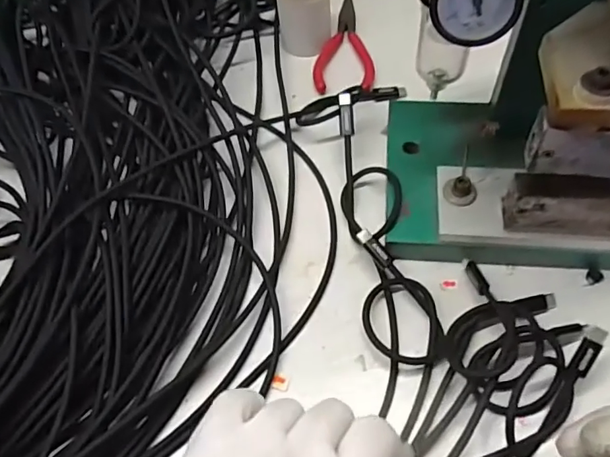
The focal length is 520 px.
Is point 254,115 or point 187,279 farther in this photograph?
point 254,115

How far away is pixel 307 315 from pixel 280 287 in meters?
0.025

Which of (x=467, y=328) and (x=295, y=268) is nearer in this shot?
(x=467, y=328)

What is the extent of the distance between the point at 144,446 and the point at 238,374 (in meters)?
0.057

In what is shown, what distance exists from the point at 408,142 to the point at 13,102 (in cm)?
26.6

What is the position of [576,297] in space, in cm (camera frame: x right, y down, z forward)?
(15.8, 4.0, 29.5)

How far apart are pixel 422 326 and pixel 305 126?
0.170 meters

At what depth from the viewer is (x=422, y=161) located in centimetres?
33.5

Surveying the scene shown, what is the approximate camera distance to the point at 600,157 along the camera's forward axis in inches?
9.01

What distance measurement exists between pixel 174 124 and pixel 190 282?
10.8 cm

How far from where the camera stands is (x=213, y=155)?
0.344 meters

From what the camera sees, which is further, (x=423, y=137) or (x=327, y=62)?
(x=327, y=62)

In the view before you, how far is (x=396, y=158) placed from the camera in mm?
341

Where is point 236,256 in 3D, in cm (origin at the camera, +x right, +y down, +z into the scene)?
(-4.2, 1.7, 32.0)

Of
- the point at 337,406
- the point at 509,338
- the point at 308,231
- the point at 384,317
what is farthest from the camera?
the point at 308,231

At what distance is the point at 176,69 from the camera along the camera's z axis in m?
0.377

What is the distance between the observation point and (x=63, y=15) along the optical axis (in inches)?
16.14

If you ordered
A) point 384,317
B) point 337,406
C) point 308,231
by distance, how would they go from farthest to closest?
point 308,231
point 384,317
point 337,406

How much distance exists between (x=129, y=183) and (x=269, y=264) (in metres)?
0.102

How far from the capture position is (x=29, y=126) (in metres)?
0.349

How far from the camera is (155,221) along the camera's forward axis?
1.047ft

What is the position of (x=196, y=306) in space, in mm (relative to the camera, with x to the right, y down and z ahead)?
(-63, 45, 303)

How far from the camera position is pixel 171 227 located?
317 millimetres
